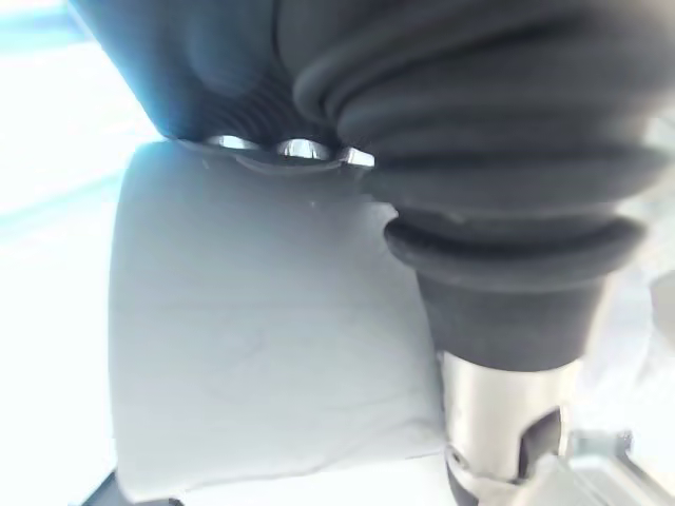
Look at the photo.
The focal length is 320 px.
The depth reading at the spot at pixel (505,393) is 16.6 centimetres.
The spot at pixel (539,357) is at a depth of 16.1 centimetres.
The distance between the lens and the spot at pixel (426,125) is 13.7 centimetres.
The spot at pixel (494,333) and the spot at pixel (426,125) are 10.2 centimetres apart.
